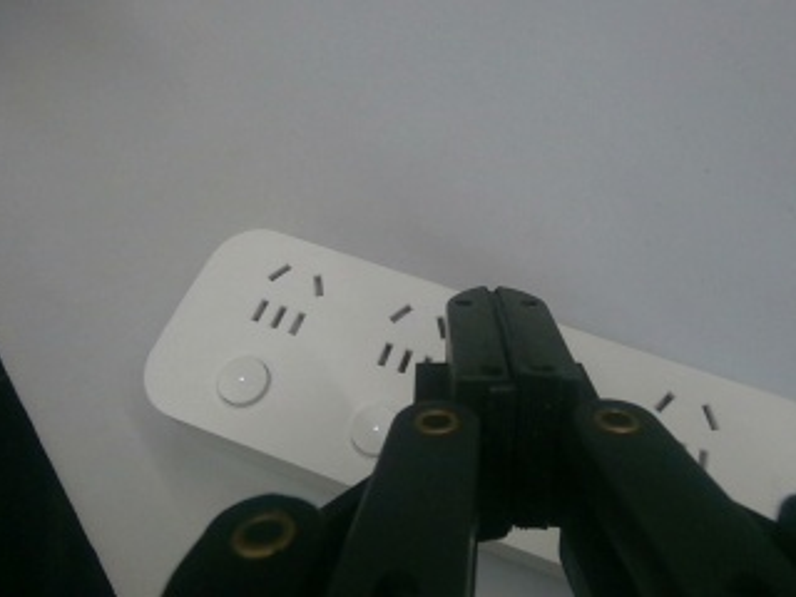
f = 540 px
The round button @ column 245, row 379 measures 15 millimetres across.
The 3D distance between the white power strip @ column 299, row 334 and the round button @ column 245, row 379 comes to 21 millimetres.
